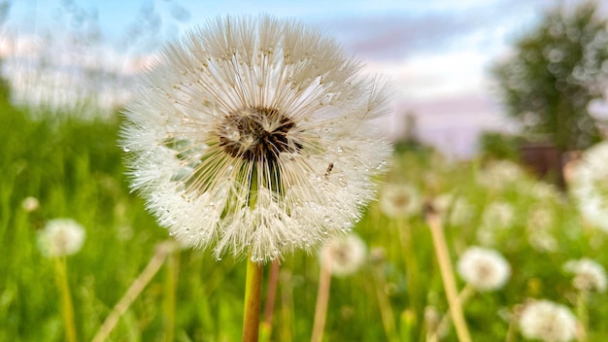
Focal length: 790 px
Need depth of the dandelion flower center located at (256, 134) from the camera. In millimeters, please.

139 millimeters

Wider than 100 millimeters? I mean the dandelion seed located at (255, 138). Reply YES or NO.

NO

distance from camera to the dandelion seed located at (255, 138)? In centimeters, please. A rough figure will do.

14 centimeters

